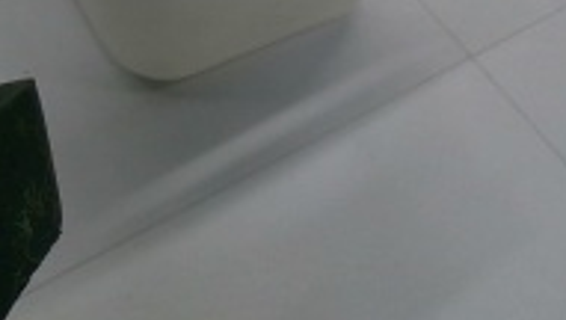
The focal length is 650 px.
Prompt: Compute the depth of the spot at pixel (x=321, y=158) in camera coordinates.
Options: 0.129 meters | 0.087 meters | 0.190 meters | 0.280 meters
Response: 0.190 meters

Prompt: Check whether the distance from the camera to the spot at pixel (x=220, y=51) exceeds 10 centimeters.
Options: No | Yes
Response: Yes

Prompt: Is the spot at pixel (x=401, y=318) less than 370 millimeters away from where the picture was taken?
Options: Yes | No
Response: Yes

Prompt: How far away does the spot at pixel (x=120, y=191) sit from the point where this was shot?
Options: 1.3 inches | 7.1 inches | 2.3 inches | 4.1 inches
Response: 7.1 inches

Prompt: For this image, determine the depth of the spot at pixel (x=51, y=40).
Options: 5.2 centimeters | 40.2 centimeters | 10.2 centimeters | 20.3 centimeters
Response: 20.3 centimeters

